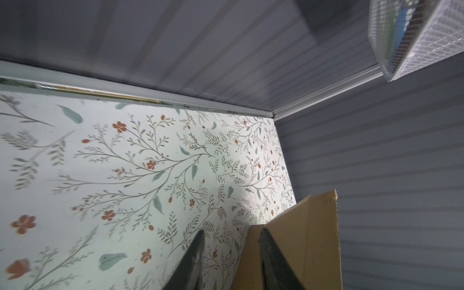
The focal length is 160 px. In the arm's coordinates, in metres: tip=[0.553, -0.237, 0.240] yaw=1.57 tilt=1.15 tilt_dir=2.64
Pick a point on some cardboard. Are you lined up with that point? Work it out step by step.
Cardboard: pixel (303, 230)
Going straight down, the gripper lands at: (115, 237)
Error right in the image ≈ 0.212 m
Error up in the image ≈ 0.005 m
Image right, in the arm's axes = (cos(yaw), sin(yaw)) = (cos(1.57), sin(1.57)) = (0.001, 1.000)
Image up, in the arm's axes = (-sin(yaw), cos(yaw)) = (-1.000, 0.001)
Move = error right × image right + error up × image up = 0.212 × (0.001, 1.000) + 0.005 × (-1.000, 0.001) = (-0.005, 0.212) m
New position = tip + move = (0.553, -0.237) + (-0.005, 0.212) = (0.548, -0.025) m
Distance to move = √((-0.005)² + 0.212²) = 0.212 m
Lined up (within 0.02 m)? 0.212 ≥ 0.02, so no
